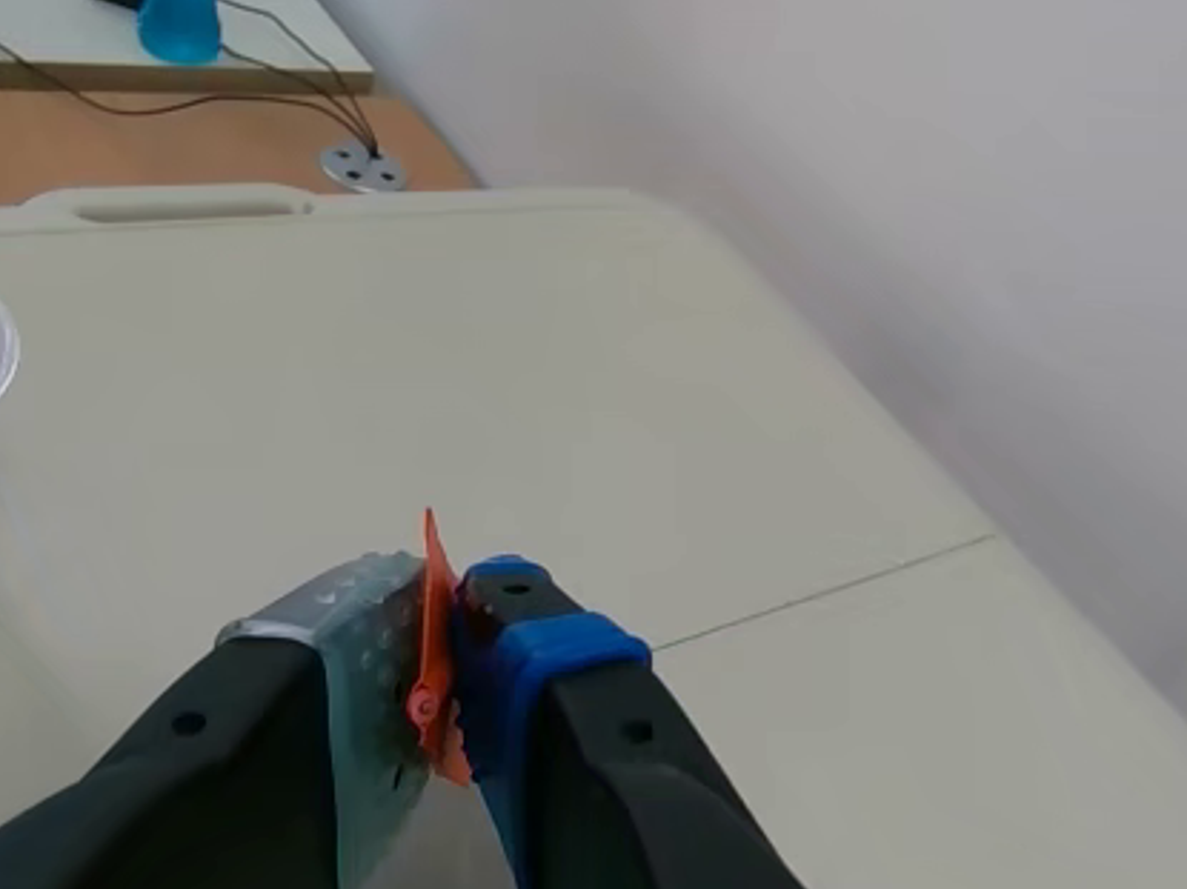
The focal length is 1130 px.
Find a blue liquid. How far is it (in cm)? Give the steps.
Position in the image: (178, 21)
Edge pixels: (144, 5), (215, 5)
Size in pixels = 215 - 144 = 71 px
Actual size ≈ 5.8 cm
Depth = focal length * actual size / size in pixels = 1130 * 5.8 / 71 = 92.3 cm
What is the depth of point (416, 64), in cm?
102.6
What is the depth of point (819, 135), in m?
0.694
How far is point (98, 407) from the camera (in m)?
0.380
